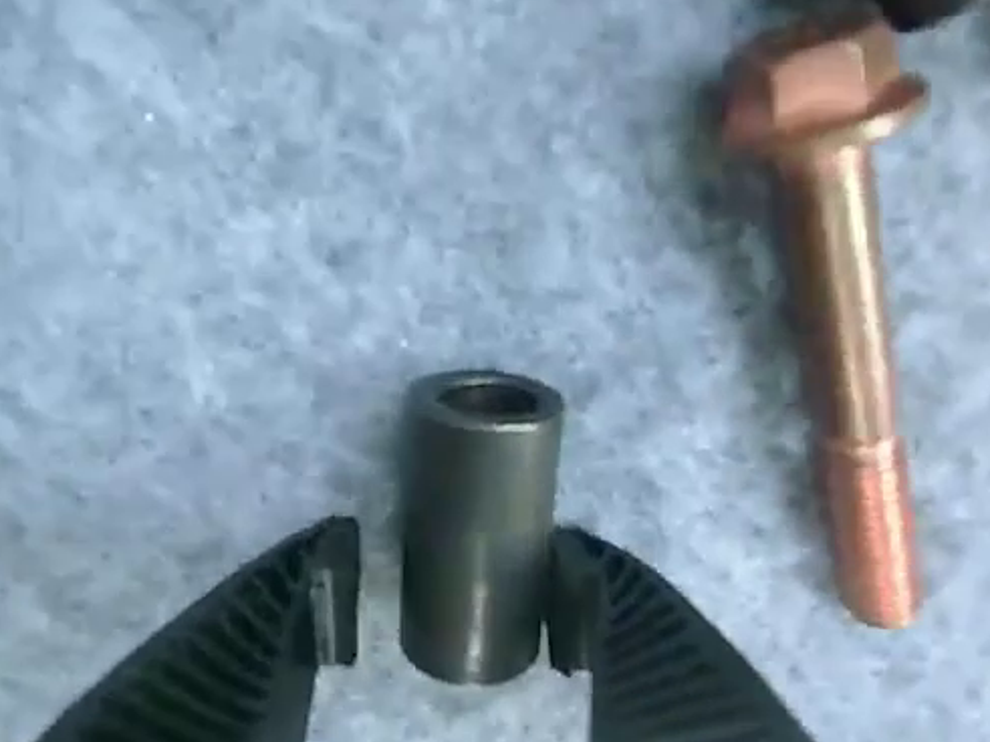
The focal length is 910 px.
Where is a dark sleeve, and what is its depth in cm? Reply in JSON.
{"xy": [482, 480], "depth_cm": 9.4}
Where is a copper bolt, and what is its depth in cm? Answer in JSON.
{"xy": [845, 319], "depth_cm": 9.5}
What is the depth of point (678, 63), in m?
0.093
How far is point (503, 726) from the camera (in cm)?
12.4
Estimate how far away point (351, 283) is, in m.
0.100
